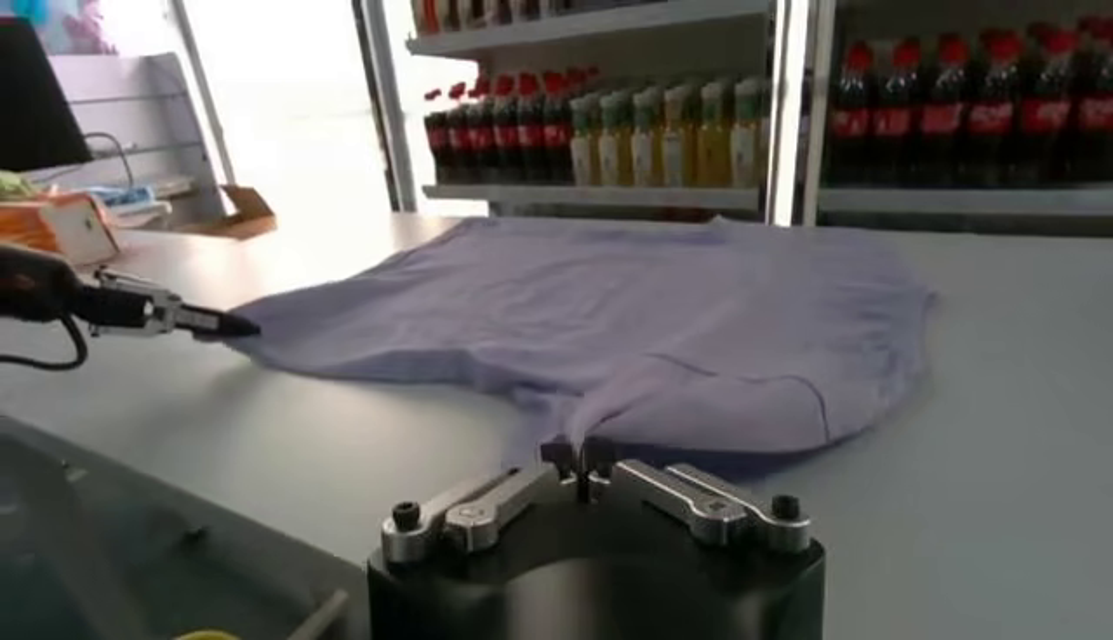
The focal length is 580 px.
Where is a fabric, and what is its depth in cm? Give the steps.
Location: (720, 336)
Edges: (244, 307), (920, 348)
Size in pixels = √((920 - 244)² + (348 - 307)²) = 677 px
True size ≈ 54.6 cm
Distance = focal length × true size / size in pixels = 580 × 54.6 / 677 = 46.8 cm
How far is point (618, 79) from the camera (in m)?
1.474
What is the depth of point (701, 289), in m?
0.519
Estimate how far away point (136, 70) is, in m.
2.825
